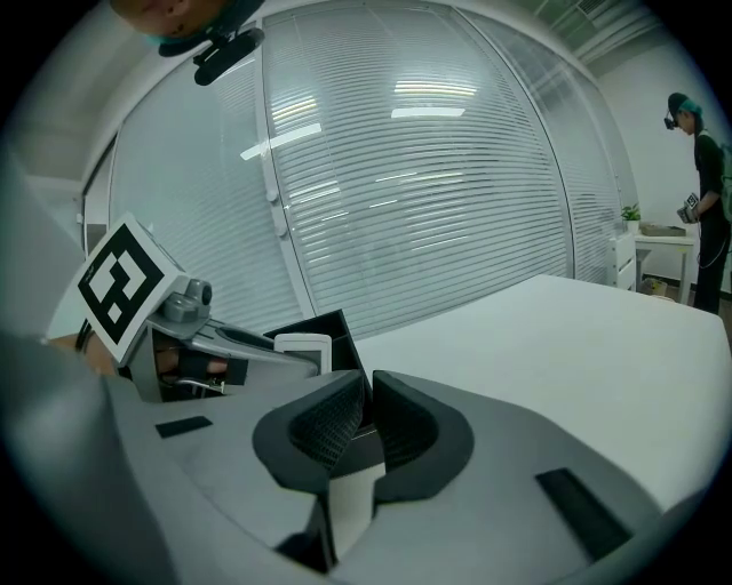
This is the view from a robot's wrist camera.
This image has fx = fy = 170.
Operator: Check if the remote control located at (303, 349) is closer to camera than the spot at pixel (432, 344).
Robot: Yes.
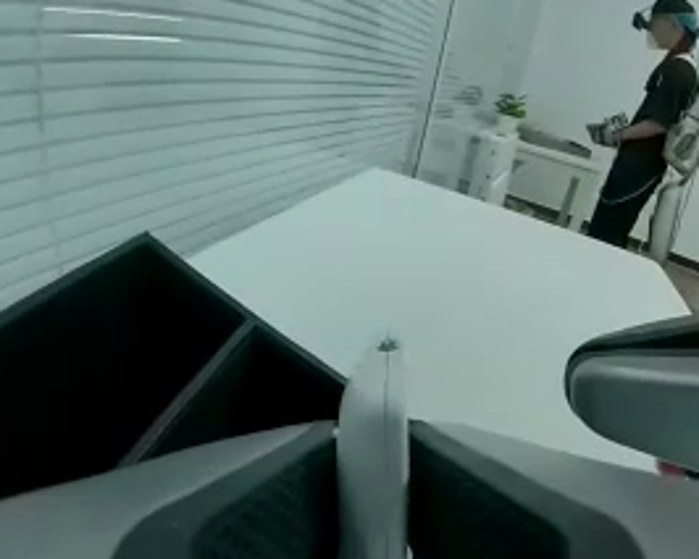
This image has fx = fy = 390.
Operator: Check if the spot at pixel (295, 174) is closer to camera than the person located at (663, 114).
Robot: Yes.
